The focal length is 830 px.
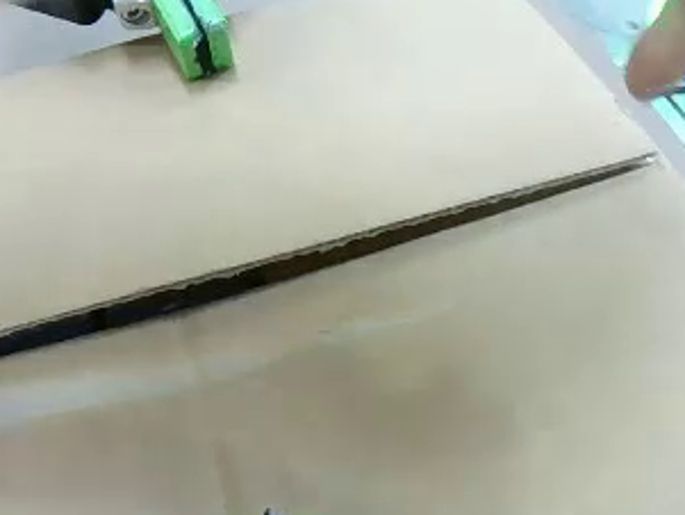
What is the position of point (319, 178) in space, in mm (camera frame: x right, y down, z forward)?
(-6, -22, 226)

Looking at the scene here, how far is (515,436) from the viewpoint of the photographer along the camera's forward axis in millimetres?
176

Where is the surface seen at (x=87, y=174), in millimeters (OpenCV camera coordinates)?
(-74, -25, 232)

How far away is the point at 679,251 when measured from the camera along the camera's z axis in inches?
8.20

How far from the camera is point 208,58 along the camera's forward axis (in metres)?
0.26

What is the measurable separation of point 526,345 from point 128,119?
139 mm

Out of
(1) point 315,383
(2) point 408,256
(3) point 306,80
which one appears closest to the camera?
(1) point 315,383

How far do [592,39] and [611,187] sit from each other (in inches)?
10.14

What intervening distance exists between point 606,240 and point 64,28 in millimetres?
395

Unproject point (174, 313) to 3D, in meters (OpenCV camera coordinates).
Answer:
(-0.042, 0.014, 0.201)

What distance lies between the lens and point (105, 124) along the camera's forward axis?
9.76 inches

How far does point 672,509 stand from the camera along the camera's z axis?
162mm

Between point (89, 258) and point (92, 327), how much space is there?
20mm

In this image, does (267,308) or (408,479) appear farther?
(267,308)

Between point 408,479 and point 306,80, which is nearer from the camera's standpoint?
point 408,479

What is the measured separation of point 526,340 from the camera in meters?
0.19

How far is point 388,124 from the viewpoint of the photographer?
240 mm

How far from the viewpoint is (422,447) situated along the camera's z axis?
175 mm

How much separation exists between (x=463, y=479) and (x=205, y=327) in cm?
7.2

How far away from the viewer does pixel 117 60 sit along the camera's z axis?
10.70 inches

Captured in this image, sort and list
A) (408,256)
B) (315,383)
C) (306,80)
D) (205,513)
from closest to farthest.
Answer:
(205,513), (315,383), (408,256), (306,80)

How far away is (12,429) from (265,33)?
0.16 metres

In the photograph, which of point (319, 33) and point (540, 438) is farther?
point (319, 33)
